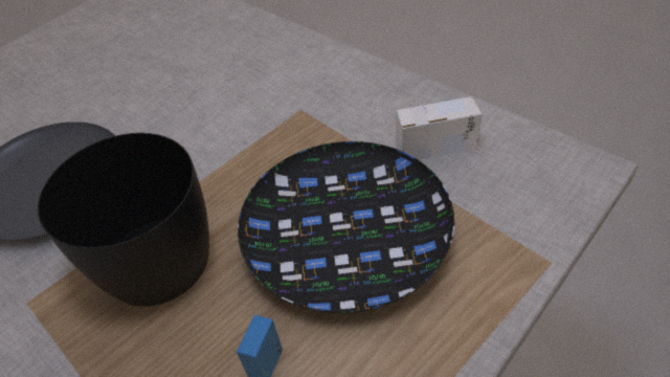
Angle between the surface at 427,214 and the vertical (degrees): 65
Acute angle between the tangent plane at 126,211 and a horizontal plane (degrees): 78
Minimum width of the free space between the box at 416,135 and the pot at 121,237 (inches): 9.6
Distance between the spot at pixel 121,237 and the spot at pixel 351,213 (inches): 10.7
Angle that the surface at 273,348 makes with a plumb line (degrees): 0
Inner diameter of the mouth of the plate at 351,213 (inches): 9.4
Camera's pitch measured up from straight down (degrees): 42
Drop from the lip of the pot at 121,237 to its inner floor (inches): 4.9
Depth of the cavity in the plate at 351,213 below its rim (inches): 1.0
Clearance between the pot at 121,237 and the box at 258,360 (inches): 3.9
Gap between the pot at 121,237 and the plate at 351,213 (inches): 1.2
